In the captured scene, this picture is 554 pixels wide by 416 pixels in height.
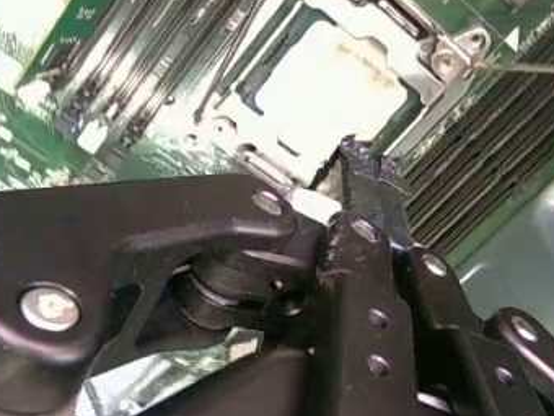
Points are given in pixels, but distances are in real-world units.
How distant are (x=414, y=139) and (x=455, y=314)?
13.9 centimetres

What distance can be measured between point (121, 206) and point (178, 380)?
0.807 ft

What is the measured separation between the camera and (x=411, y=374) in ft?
0.273

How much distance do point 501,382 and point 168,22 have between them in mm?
173

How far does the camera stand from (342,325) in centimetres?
8.6

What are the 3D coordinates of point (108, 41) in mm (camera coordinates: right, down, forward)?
(-57, -57, 225)

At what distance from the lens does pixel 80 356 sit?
0.068m

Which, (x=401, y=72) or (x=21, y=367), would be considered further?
(x=401, y=72)

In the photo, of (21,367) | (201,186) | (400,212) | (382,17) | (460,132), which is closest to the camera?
(21,367)

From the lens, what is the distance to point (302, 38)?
0.219 metres

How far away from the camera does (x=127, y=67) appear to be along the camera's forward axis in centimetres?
23.0

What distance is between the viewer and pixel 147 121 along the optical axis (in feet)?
0.787

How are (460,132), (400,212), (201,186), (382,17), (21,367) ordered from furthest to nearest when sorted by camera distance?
(460,132) > (382,17) > (400,212) > (201,186) > (21,367)

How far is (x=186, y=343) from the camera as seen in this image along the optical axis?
105 mm

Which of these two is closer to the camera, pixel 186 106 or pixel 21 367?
pixel 21 367

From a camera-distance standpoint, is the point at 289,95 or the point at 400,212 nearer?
the point at 400,212

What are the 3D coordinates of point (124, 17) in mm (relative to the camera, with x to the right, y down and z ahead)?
(-51, -64, 221)

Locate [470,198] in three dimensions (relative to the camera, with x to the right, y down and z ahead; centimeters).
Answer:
(7.6, -0.4, 25.1)

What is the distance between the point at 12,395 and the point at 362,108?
181mm

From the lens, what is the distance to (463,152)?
242 mm

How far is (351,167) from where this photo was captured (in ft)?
0.508

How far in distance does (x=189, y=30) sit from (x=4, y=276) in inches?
6.57

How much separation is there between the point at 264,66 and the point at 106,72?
0.182 feet
